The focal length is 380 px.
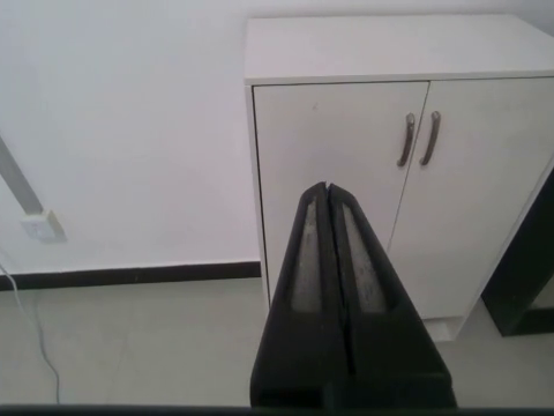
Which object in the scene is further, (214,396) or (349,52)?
(214,396)

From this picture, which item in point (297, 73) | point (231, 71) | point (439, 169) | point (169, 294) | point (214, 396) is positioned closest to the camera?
point (297, 73)

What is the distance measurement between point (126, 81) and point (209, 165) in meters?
0.248

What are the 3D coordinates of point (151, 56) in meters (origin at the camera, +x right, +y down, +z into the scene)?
(-0.239, -0.291, 0.737)

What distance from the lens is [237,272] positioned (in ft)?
3.817

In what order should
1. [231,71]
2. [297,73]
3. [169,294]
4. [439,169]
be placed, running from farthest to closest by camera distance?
[169,294]
[231,71]
[439,169]
[297,73]

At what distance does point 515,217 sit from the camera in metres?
0.691

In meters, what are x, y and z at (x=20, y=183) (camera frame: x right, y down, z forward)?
(-0.593, -0.057, 0.902)

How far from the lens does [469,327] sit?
1.053 meters

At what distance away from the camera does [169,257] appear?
1.114m

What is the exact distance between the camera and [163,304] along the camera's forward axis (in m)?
1.127

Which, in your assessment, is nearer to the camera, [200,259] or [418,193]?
[418,193]

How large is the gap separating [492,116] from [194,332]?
0.900m

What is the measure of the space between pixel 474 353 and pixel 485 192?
58.9 centimetres

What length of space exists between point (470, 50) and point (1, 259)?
1245 millimetres

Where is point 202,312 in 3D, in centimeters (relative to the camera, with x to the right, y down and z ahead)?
(-21.5, 30.3, 110.6)

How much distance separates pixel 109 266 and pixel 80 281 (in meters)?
0.111

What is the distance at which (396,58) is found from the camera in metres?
0.524

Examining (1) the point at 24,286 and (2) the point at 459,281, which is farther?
(1) the point at 24,286

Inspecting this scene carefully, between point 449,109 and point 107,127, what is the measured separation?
0.681 m

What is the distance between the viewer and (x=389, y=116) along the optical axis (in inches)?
20.94

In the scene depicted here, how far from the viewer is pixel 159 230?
41.01 inches

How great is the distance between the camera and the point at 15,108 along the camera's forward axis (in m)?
0.794
